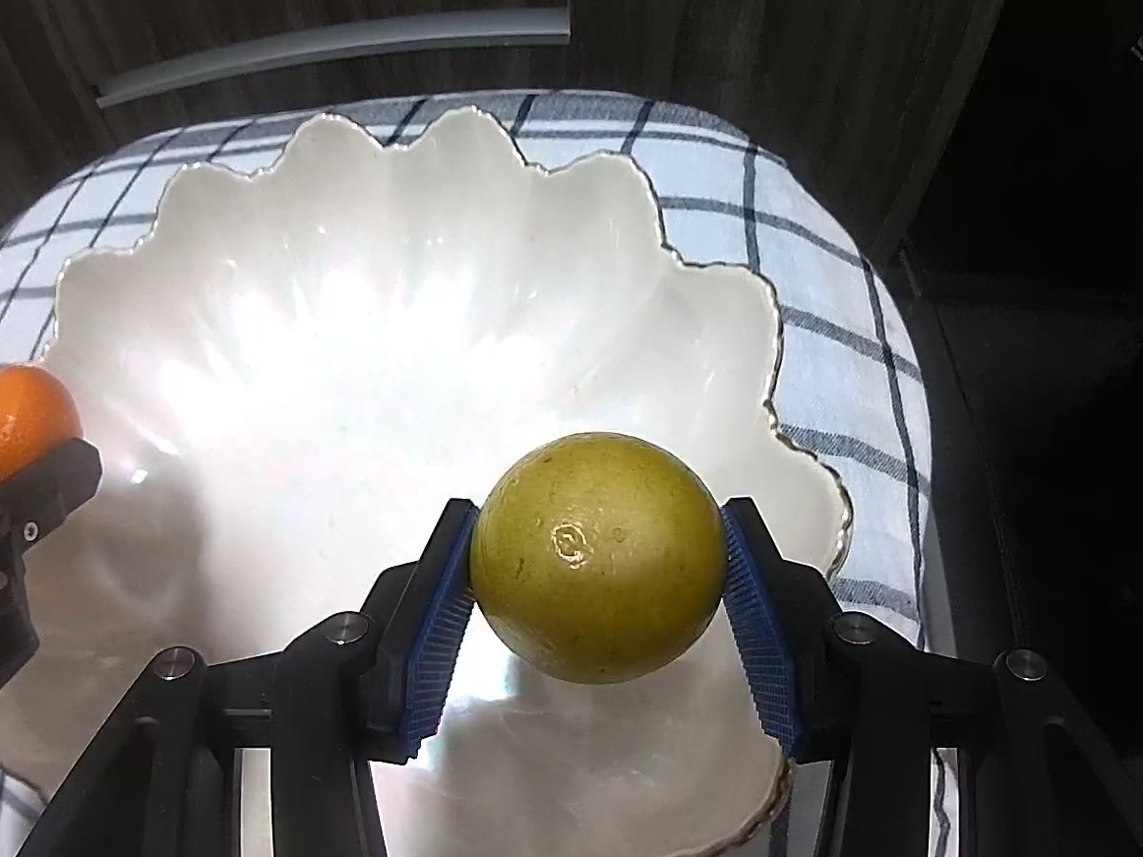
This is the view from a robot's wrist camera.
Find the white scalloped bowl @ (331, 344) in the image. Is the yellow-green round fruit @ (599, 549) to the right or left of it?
Right.
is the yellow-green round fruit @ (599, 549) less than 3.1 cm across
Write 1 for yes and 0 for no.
0
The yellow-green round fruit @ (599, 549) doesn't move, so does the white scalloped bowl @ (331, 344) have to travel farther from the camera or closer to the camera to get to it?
Closer.
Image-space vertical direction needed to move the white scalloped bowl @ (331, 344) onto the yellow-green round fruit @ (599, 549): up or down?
Down.
